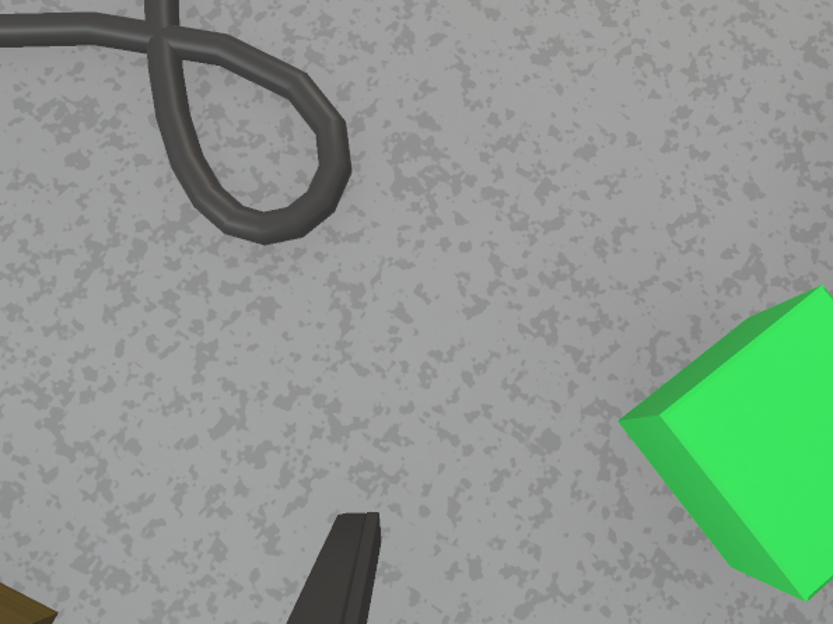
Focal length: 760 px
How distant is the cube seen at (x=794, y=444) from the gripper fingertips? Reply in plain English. Distance from the fingertips to the cube seen at (x=794, y=444): 1.5 inches.
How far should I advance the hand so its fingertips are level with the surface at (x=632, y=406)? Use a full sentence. Looking down the gripper's axis, the fingertips are behind the surface at (x=632, y=406) by 0.9 inches.
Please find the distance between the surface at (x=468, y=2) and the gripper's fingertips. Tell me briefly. Distance from the fingertips to the surface at (x=468, y=2): 4.5 inches.
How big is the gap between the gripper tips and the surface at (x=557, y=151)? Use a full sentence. Distance from the claw tips to the surface at (x=557, y=151) is estimated at 3.0 inches.
